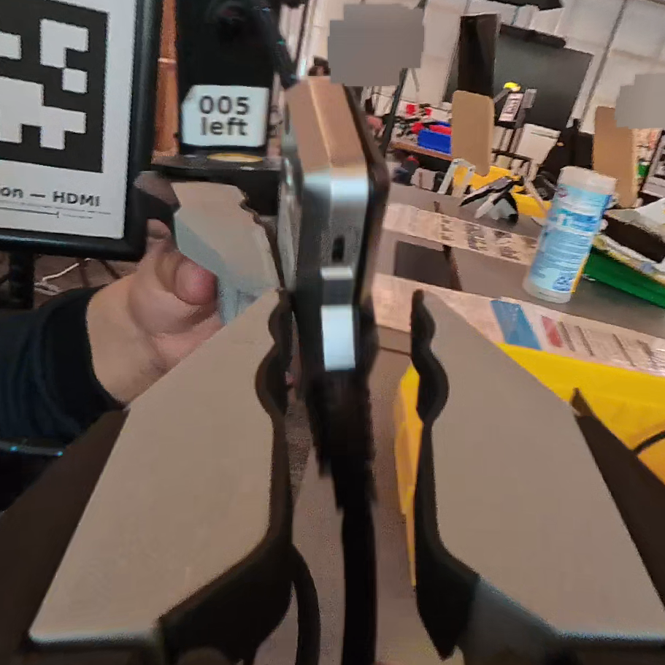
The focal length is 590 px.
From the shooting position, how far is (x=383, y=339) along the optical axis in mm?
705

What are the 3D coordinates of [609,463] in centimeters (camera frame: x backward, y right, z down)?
(-8.3, 4.0, 1.9)

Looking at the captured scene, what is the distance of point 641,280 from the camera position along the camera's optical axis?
111.0 centimetres

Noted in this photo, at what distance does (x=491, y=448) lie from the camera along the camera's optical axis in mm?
86

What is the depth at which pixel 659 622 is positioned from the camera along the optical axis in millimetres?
62

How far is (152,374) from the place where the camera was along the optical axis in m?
0.34

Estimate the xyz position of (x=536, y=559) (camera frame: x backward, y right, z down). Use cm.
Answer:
(-6.9, 2.5, 2.8)

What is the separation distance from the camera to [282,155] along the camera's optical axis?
15.6 cm

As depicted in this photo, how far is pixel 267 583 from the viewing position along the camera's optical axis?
0.07 m

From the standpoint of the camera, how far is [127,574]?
0.226ft

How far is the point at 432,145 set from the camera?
4.04 metres

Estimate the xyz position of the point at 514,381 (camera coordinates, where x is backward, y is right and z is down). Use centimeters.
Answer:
(-10.0, 3.2, 0.9)
